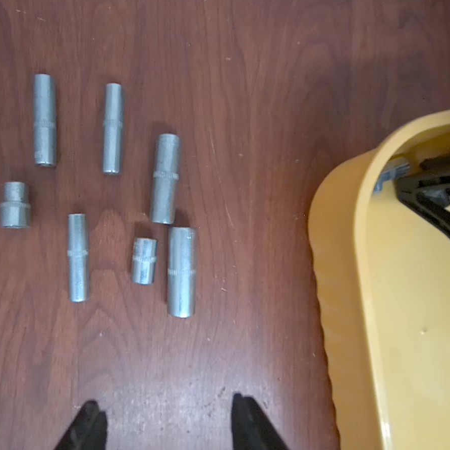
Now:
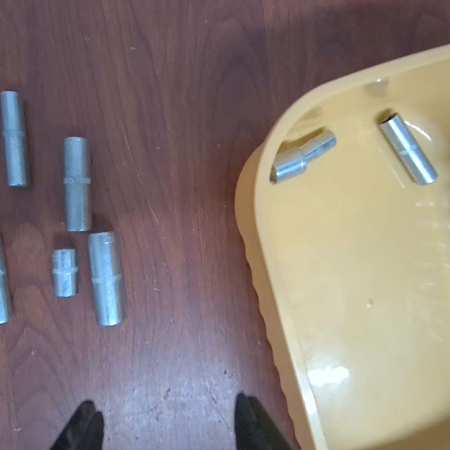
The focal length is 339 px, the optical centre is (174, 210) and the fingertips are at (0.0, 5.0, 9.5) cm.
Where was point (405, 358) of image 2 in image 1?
out of view
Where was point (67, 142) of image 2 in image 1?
[163, 137]
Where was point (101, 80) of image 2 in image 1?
[196, 85]
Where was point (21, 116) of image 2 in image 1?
[121, 108]
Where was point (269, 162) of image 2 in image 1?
[373, 181]
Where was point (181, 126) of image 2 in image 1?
[264, 138]
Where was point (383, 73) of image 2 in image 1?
out of view
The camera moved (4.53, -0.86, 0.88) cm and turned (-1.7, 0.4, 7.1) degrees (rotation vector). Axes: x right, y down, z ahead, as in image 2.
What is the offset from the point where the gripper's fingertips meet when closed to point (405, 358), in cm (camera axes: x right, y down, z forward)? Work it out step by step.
In image 1: out of view, so can't triangulate
Estimated depth ≈ 22.4 cm
Right of the camera ≈ 15.3 cm
Down from the camera ≈ 9.1 cm
From the fingertips = (right, down, depth) - fingertips = (15.3, 9.1, 22.4) - (0.0, 5.0, 9.5) = (15.3, 4.1, 12.9) cm
Would closing now pinch that exact spot? no
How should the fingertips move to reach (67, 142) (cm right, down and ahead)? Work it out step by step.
In image 1: (163, 137)
Lens distortion: small
Without the rotation = (163, 137) rotated by (1.7, -0.4, -7.1) degrees = (151, 128)
Disparity in x = 151 - 67 = 84 px
Pixels from centre = 151 - 174 = -23 px
Depth = (focal length × move right - pixels from centre × move ahead) / disparity = (339 × 4.53 - (-23) × 0.88) / 84 = (1535.67 - (-20.24)) / 84 = 1555.91 / 84 = 18.5 cm
Right of the camera ≈ -5.8 cm
Down from the camera ≈ -3.5 cm
From the fingertips = (right, down, depth) - fingertips = (-5.8, -3.5, 18.5) - (0.0, 5.0, 9.5) = (-5.8, -8.5, 9.0) cm
Would closing now pinch that exact spot? no
